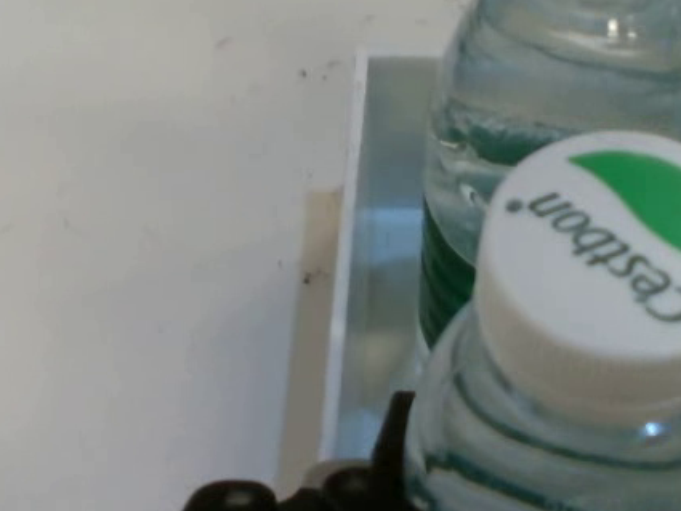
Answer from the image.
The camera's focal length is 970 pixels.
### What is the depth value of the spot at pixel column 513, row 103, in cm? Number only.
18.2

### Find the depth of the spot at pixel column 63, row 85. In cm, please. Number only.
38.8

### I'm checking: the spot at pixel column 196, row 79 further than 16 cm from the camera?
yes

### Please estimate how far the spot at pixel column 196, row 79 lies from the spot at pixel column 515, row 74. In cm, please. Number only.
22.8

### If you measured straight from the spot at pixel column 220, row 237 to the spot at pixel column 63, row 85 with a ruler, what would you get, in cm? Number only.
10.0

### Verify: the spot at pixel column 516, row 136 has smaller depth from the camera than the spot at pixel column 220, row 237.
yes

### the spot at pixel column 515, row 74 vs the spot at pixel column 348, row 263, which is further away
spot at pixel column 348, row 263

